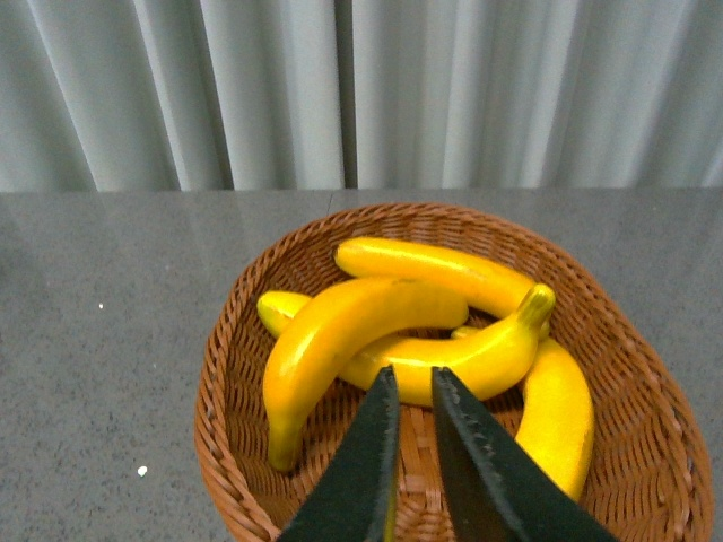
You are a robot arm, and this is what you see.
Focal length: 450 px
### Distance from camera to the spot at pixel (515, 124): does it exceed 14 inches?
yes

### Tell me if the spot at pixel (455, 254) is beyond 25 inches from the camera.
no

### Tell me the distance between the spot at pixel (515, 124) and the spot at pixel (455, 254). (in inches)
about 12.7 inches

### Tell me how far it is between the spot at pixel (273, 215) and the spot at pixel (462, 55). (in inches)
about 11.6 inches

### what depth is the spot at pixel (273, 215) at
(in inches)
about 21.6 inches

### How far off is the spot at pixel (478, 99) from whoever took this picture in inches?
about 22.1 inches

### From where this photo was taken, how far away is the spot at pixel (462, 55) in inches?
about 20.8 inches

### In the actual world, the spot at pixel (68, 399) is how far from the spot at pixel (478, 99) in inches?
about 20.8 inches

